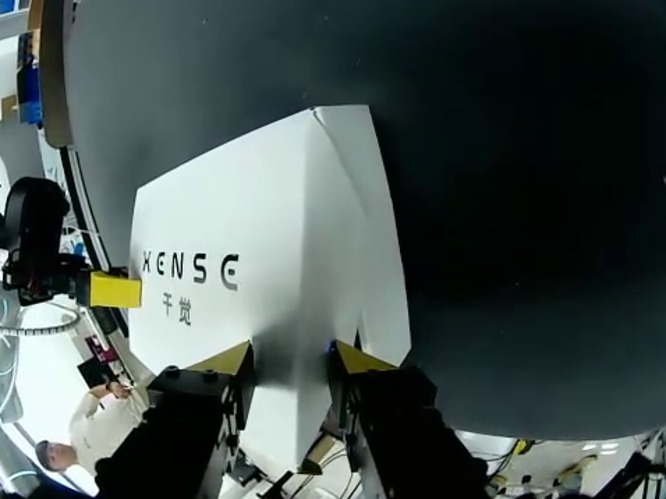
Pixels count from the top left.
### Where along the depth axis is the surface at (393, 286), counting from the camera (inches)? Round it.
5 inches

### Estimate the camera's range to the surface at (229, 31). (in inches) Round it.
6 inches

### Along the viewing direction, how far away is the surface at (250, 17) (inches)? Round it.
5 inches

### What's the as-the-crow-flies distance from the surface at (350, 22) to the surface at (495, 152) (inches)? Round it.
4 inches

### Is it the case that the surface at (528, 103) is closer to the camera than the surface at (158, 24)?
Yep

